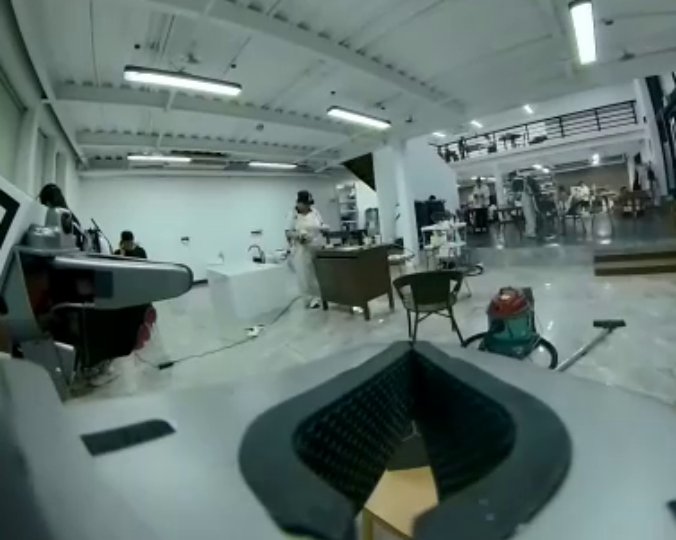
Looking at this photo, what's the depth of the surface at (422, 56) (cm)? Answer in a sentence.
I'd say 234 cm.
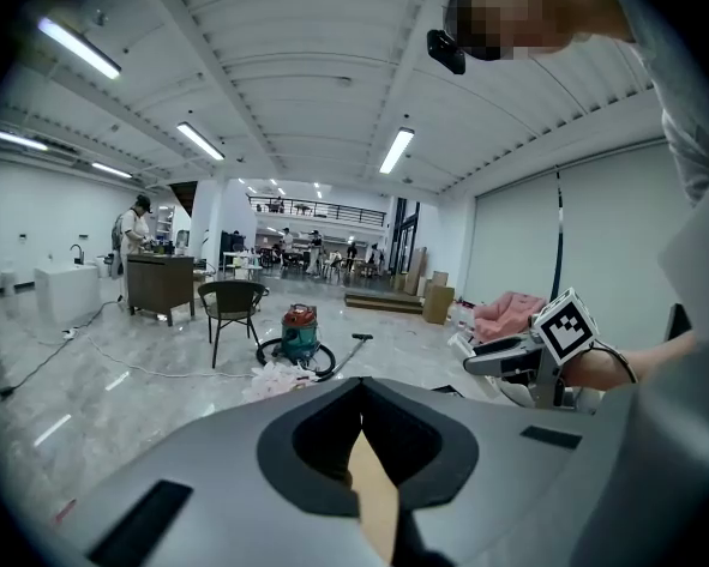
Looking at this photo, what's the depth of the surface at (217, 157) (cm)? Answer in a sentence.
I'd say 246 cm.
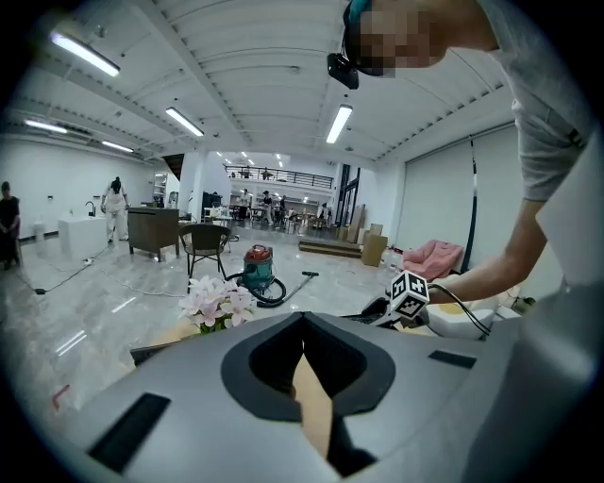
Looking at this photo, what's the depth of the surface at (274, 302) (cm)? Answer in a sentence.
I'd say 127 cm.
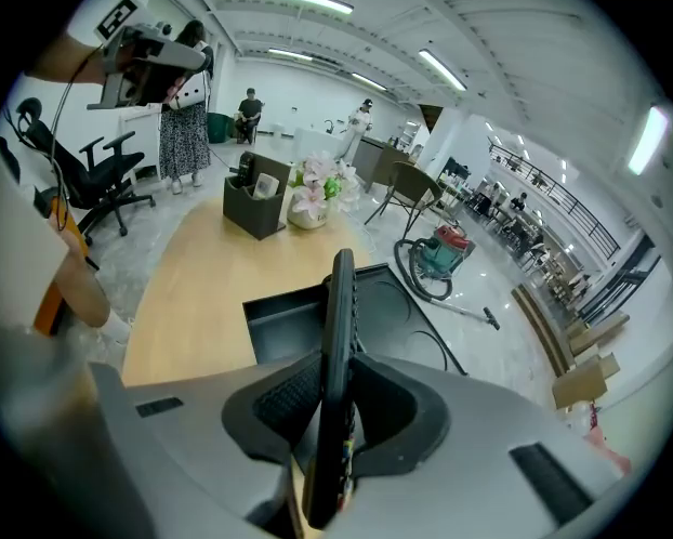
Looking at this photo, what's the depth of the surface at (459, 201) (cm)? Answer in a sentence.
I'd say 320 cm.
